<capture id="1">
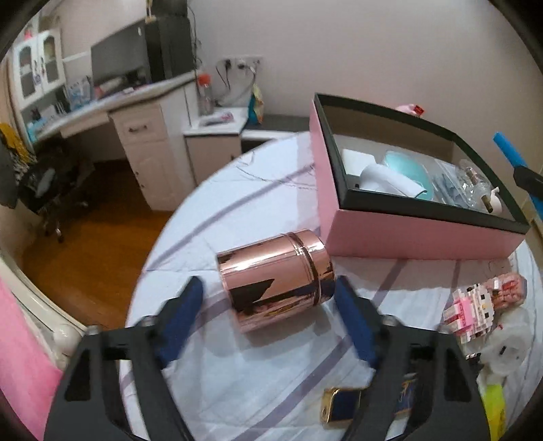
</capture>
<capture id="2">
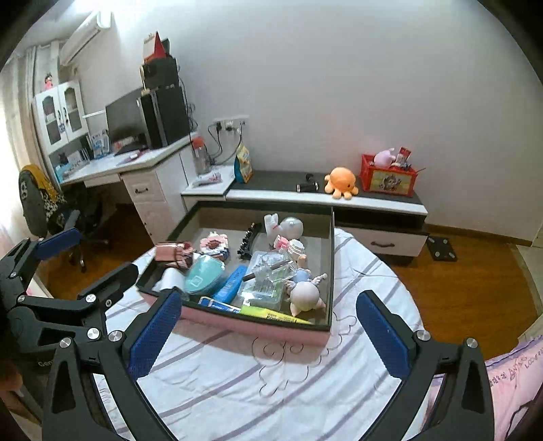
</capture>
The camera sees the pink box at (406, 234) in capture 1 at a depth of 119 millimetres.
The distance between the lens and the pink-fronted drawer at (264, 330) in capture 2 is 229 millimetres.
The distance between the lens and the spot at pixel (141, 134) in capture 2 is 1254 millimetres.
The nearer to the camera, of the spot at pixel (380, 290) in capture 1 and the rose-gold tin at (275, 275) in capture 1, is the rose-gold tin at (275, 275) in capture 1.
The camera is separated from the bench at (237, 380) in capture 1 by 87 millimetres.
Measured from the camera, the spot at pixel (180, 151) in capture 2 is 1134 millimetres away.
